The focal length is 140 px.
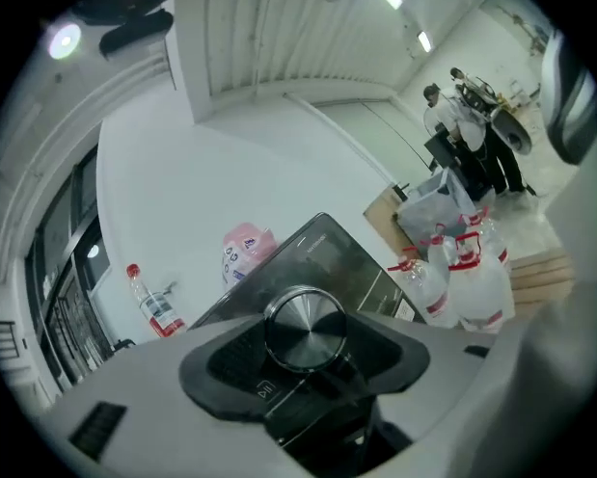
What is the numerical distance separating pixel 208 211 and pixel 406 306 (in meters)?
1.05

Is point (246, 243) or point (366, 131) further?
point (366, 131)

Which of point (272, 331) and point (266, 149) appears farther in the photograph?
point (266, 149)

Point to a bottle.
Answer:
[151, 303]

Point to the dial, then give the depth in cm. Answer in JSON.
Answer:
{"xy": [303, 326], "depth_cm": 9.3}

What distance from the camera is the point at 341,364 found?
10.2cm

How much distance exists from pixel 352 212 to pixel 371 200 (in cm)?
27.1

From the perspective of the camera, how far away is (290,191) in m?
1.03

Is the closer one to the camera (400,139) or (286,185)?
(286,185)

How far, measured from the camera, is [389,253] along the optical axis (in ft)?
3.56

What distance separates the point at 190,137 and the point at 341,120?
192.1cm

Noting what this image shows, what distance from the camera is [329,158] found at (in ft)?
3.99

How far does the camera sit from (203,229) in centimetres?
82.6

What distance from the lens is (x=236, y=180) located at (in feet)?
3.15

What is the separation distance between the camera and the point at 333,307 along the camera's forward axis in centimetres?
9.8

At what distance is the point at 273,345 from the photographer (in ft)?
0.27

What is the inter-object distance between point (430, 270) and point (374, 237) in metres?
0.55

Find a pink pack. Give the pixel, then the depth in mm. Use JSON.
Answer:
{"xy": [245, 251], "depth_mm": 357}

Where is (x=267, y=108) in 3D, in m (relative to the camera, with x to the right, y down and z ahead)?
(-0.346, -1.424, 1.261)

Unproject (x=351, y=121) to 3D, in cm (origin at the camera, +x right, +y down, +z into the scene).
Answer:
(78.2, -176.9, 176.5)
